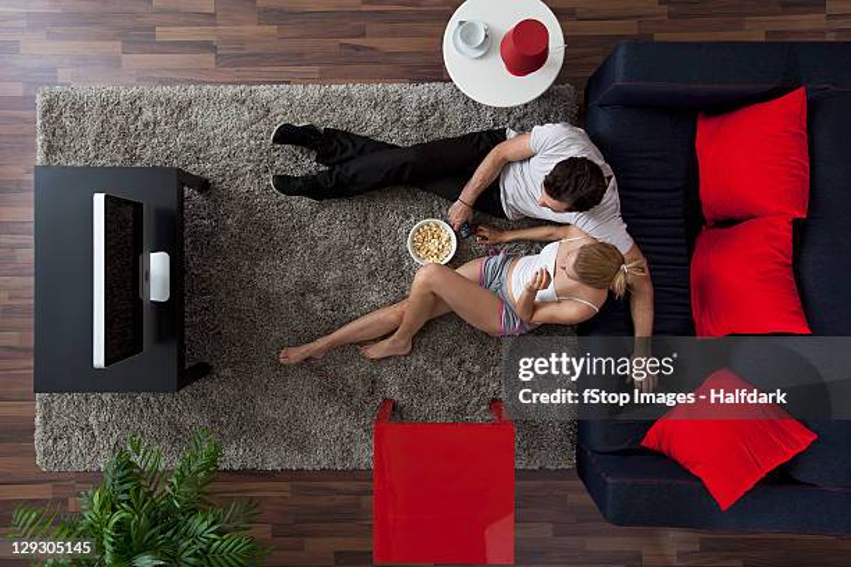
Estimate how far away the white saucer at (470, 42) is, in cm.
228.3
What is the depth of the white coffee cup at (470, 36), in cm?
226.4
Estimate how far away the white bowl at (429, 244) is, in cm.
266.8
